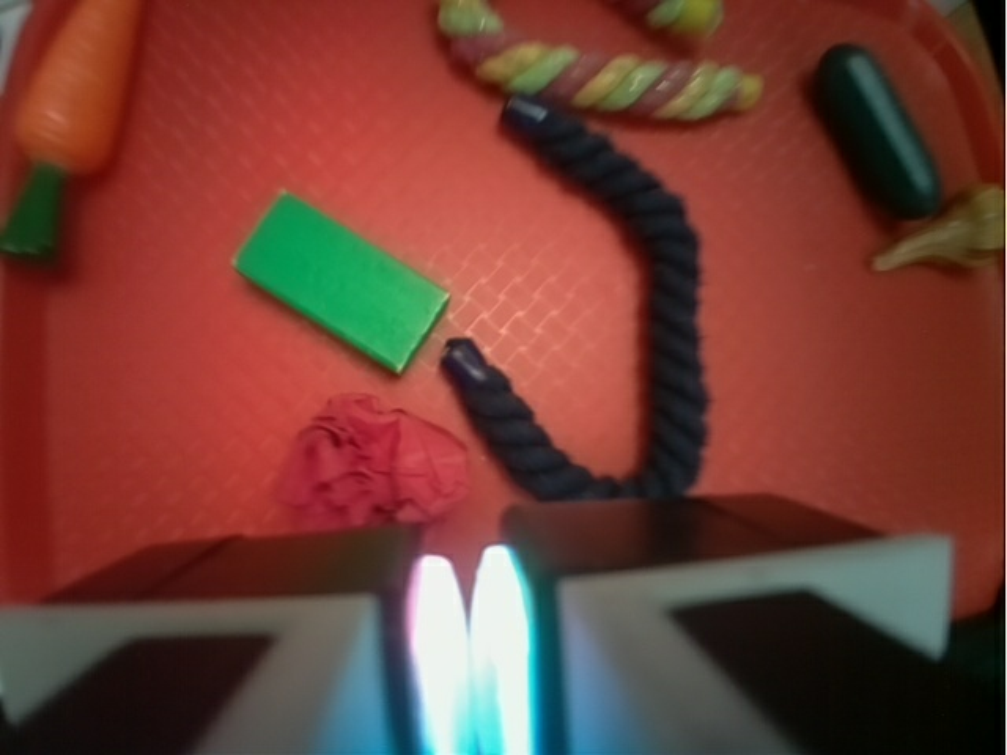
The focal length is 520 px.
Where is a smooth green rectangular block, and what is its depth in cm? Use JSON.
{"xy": [312, 263], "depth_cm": 15.3}
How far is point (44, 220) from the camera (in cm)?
14.7
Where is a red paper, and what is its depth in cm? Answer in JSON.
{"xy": [372, 464], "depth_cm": 14.8}
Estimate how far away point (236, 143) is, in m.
0.168
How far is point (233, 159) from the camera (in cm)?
16.8
